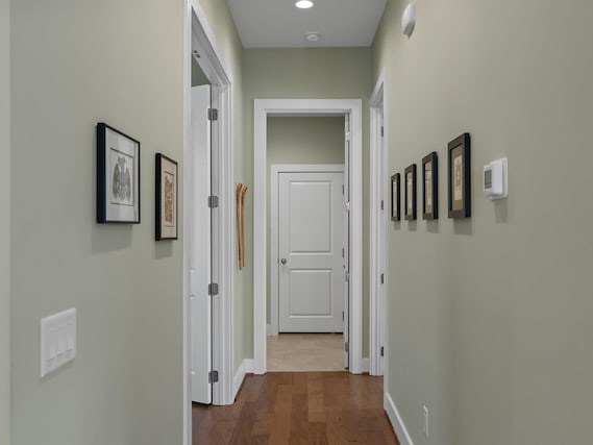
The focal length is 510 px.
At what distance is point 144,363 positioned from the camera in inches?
70.3

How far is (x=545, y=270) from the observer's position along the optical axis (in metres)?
1.20

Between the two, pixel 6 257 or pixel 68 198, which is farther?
pixel 68 198

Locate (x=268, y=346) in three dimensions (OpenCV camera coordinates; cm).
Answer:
(-31, 136, 565)

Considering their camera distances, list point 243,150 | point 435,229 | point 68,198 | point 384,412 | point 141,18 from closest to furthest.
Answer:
point 68,198 < point 141,18 < point 435,229 < point 384,412 < point 243,150

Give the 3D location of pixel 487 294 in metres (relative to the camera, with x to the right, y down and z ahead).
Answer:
(0.60, 0.23, 1.61)

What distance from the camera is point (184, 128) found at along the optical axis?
2.33 metres

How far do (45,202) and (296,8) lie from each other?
298cm

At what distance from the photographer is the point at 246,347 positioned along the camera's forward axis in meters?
4.45

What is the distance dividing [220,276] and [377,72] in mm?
1991

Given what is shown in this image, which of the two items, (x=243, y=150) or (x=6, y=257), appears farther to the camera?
(x=243, y=150)

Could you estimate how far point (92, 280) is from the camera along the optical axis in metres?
1.37

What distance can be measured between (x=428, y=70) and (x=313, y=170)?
152 inches

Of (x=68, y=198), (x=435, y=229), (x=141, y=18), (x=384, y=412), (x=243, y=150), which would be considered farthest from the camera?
(x=243, y=150)

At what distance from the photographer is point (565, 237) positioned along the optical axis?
43.6 inches

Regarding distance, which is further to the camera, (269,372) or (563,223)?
(269,372)

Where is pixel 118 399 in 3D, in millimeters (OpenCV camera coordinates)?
(-534, 532, 1552)

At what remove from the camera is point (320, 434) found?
313cm

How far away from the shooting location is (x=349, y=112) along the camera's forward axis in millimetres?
4455

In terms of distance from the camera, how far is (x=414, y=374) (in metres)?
2.68

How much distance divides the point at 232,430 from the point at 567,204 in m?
2.69

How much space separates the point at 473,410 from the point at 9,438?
141 centimetres

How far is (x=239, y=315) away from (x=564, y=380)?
3.24 metres
